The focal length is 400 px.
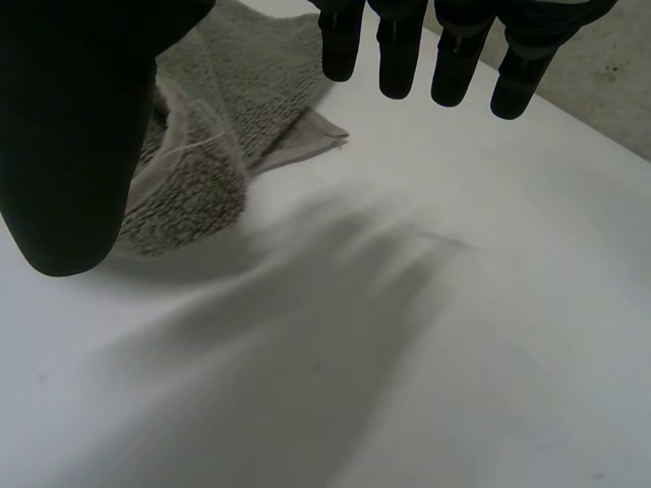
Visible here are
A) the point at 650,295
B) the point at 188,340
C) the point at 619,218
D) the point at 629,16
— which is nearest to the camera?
the point at 188,340

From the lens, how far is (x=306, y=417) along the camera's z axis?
0.151 m

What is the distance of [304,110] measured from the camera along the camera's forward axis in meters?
0.322

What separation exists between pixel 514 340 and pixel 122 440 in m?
0.193

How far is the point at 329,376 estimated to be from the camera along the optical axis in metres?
0.166

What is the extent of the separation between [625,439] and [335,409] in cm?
15.2

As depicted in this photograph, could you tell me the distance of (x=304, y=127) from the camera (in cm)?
30.4

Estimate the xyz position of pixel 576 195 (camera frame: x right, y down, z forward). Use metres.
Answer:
(0.248, -0.044, 0.388)

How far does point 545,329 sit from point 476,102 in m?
0.345

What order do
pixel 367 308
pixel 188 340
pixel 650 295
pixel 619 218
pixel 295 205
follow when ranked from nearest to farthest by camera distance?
pixel 188 340, pixel 367 308, pixel 295 205, pixel 650 295, pixel 619 218

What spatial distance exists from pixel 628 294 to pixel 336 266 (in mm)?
230

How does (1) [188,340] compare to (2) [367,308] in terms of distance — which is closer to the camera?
(1) [188,340]

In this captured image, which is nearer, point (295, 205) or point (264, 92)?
point (295, 205)

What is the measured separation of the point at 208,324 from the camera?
0.165 metres

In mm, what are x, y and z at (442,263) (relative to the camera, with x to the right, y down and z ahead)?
(74, 14, 245)

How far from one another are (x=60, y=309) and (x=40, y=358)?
0.020 meters

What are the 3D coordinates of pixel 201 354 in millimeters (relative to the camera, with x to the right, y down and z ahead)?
(-46, 44, 155)

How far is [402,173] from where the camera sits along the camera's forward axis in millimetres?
306

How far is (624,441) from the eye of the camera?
194mm

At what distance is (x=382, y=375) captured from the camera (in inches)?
6.89

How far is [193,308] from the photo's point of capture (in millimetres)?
168

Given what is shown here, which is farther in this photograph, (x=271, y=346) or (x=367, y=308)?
(x=367, y=308)

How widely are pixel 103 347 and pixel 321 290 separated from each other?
9.7 cm
